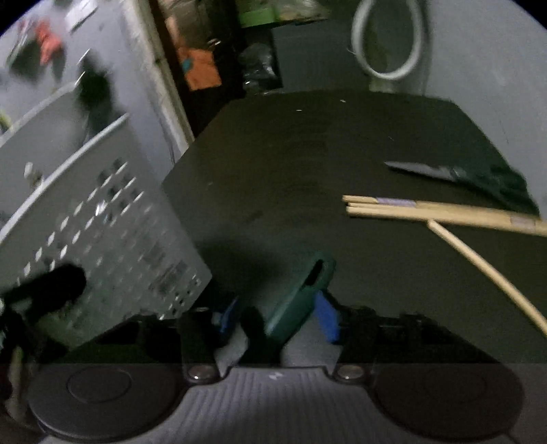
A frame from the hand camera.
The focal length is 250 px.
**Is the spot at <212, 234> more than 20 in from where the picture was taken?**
no

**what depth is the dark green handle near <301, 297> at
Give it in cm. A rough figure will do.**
18 cm

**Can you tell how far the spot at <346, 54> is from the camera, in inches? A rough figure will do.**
32 in

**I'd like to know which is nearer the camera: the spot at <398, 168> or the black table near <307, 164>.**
the spot at <398, 168>

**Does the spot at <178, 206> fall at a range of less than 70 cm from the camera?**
yes

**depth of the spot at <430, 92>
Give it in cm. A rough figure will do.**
50 cm

